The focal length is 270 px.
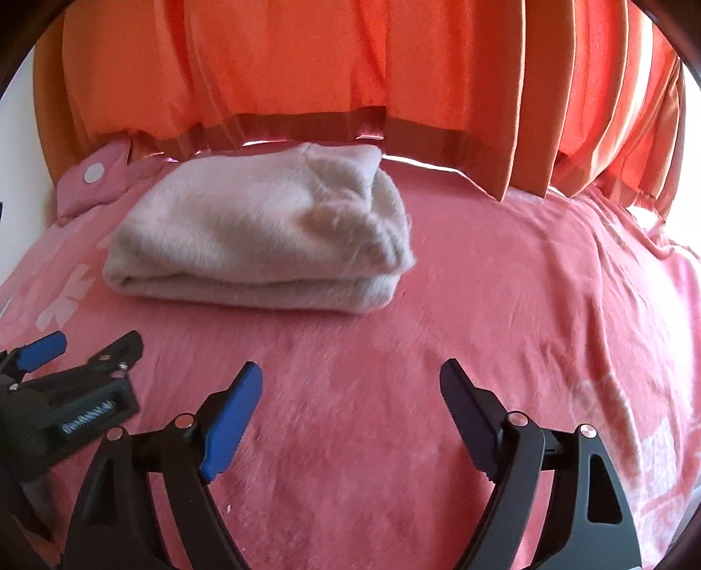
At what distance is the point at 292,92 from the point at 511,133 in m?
0.352

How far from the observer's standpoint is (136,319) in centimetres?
18.3

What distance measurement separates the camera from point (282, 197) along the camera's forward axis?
175mm

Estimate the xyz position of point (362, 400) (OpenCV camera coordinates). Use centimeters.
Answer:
(0.7, 6.1, 14.7)

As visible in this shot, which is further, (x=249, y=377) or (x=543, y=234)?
(x=543, y=234)

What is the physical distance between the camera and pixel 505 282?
0.700 ft

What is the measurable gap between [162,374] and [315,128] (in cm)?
45.7

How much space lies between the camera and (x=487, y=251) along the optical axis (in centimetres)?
24.5

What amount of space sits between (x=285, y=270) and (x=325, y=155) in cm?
14.0

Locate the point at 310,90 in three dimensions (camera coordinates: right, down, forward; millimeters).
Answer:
(-67, -343, 354)

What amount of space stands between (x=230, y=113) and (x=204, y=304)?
409mm

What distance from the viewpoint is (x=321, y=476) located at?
0.116m

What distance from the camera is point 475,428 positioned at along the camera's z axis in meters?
0.075

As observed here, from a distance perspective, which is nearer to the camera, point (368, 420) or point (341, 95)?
point (368, 420)

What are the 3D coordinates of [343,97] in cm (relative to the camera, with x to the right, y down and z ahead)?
(-1.1, -33.3, 36.8)

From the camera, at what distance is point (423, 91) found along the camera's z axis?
31.9 centimetres

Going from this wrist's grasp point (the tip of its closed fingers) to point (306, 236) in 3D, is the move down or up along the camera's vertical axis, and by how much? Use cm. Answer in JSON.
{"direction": "up", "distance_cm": 6.9}

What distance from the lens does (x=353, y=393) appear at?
150 millimetres

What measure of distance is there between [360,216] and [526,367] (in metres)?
0.150

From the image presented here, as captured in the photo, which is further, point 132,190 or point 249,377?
point 132,190

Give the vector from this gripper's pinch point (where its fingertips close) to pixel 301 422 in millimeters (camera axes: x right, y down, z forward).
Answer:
(-29, 35, 9)

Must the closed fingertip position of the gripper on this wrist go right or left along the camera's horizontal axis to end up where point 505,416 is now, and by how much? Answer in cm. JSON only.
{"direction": "right", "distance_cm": 4.9}

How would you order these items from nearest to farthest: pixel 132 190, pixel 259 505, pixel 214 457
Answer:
pixel 214 457 < pixel 259 505 < pixel 132 190

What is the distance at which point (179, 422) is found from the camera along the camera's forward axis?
67 mm

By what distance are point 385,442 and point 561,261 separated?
26.9 centimetres

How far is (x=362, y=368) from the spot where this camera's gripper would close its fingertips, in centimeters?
3.4

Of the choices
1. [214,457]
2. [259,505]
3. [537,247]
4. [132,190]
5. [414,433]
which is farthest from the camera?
[132,190]
